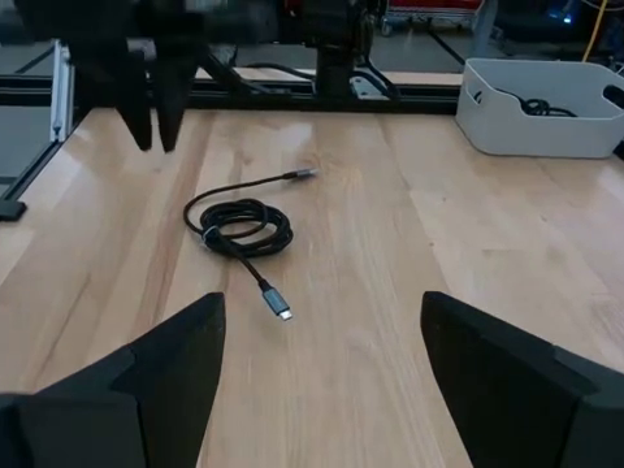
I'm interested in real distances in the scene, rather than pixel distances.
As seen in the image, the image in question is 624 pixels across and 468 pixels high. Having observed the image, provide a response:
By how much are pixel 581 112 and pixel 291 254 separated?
0.497 meters

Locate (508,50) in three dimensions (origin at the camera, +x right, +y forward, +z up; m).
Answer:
(1.280, 2.830, 1.203)

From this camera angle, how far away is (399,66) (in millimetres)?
3140

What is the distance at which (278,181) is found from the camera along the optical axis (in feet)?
1.525

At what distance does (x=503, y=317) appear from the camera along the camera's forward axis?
13.32 inches

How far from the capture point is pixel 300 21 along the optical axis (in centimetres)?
53.9

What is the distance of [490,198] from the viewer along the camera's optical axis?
468mm

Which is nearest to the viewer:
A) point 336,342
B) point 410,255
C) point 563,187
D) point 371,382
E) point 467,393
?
point 467,393

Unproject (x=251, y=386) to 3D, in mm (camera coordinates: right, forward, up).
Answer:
(-40, 273, -101)

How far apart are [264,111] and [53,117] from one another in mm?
279

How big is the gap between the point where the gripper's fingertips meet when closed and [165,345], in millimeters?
47

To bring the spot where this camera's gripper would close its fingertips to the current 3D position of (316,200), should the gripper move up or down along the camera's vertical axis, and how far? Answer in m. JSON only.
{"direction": "up", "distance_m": 0.053}

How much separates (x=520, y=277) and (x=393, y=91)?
359 millimetres

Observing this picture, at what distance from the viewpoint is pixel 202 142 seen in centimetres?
52.5

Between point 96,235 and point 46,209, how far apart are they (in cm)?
7.4

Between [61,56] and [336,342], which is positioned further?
[61,56]

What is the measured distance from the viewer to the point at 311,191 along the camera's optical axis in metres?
0.453

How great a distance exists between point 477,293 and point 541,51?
10.835 feet

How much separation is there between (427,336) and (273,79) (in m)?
0.647

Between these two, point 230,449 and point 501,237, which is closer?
point 230,449

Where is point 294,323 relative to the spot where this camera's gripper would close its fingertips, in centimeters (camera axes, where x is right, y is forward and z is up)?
(-1.6, 20.8, -4.9)

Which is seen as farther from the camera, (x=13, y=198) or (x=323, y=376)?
(x=13, y=198)

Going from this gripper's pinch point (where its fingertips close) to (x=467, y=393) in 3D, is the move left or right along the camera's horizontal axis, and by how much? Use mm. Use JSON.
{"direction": "right", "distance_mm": 29}

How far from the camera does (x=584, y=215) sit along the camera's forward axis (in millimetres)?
456

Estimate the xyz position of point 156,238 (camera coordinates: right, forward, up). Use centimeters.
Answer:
(-14.4, 37.7, -0.4)

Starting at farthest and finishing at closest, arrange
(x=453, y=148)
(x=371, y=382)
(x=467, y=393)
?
(x=453, y=148)
(x=371, y=382)
(x=467, y=393)

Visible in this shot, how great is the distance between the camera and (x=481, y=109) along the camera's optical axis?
53.9cm
